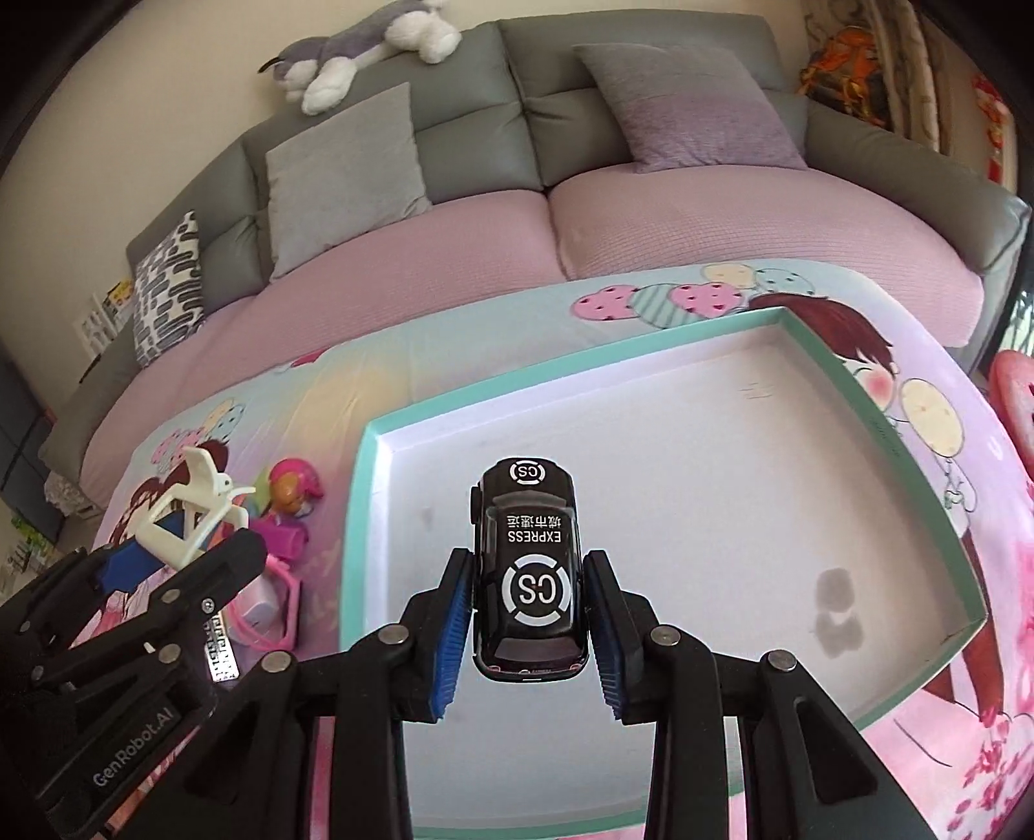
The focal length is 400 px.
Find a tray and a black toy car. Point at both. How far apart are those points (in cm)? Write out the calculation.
Tray: pixel (744, 488), depth ~ 18.0 cm
Black toy car: pixel (529, 622), depth ~ 9.3 cm
Difference in the image plane ~ 11.4 cm
Depth difference = 18.0 - 9.3 = 8.7 cm
Straight-line distance = sqrt(difference in the image plane**2 + depth difference**2) = sqrt(11.4**2 + 8.7**2) = 14.3 cm
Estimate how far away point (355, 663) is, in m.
0.070
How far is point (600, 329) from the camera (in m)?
0.287
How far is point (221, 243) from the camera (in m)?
0.785
